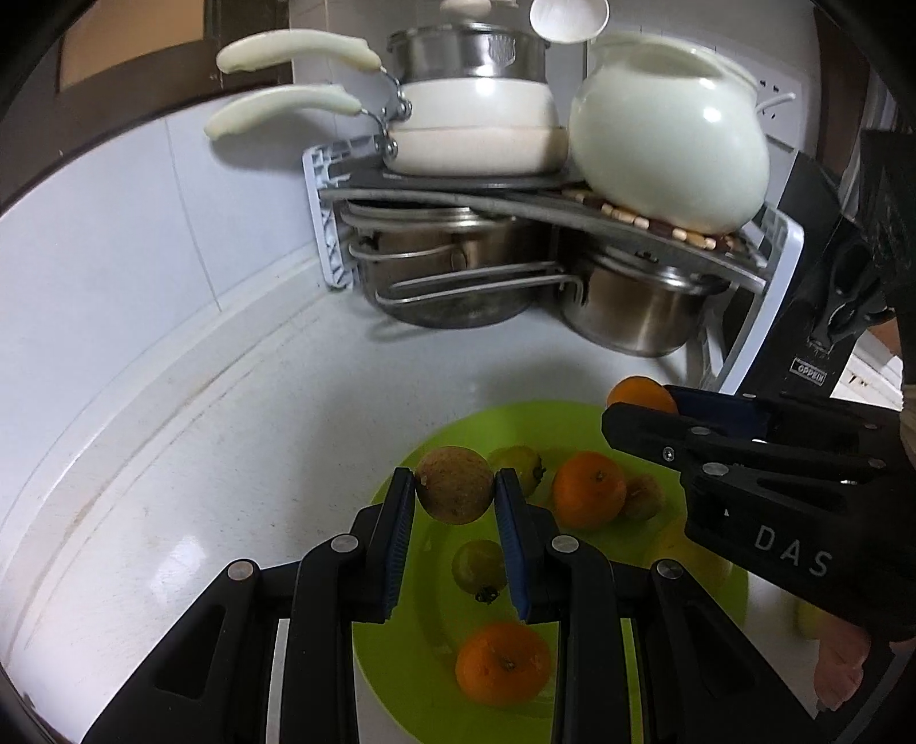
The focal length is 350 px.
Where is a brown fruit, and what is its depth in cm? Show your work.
Location: (453, 476)
Edge pixels: (453, 446), (453, 524)
Size in pixels = 524 - 446 = 78 px
Real size ≈ 2.6 cm
Distance from the camera = focal length * real size / size in pixels = 350 * 2.6 / 78 = 11.7 cm
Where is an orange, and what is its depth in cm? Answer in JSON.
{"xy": [589, 484], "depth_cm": 16.3}
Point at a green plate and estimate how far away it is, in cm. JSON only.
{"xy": [408, 655], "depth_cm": 12.5}
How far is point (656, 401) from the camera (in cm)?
12.9
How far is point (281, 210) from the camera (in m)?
0.29
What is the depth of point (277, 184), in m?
0.27
